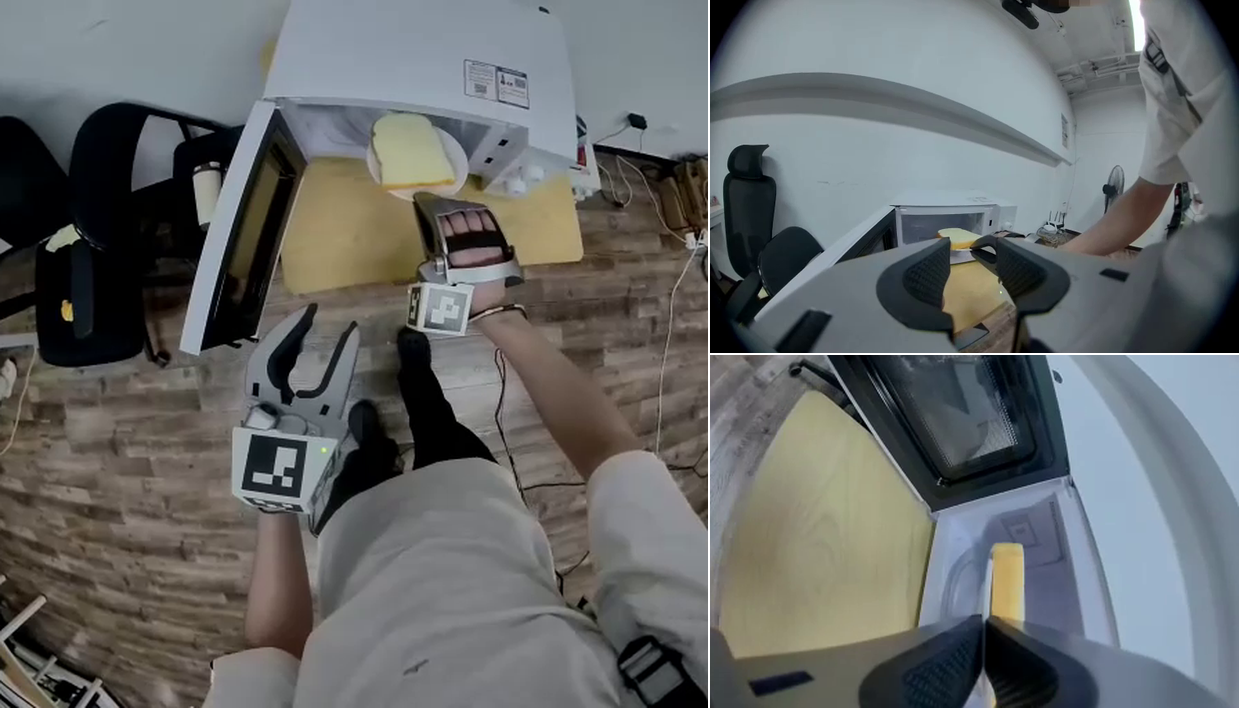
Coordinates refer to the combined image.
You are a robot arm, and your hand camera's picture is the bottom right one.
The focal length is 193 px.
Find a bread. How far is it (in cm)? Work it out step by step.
Location: (1007, 574)
Edge pixels: (991, 582), (1024, 582)
Size in pixels = 1024 − 991 = 33 px
Real size ≈ 2.2 cm
Distance from the camera = focal length × real size / size in pixels = 193 × 2.2 / 33 = 12.9 cm
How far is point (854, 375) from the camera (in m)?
0.186
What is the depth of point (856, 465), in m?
0.222
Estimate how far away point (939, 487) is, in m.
0.307
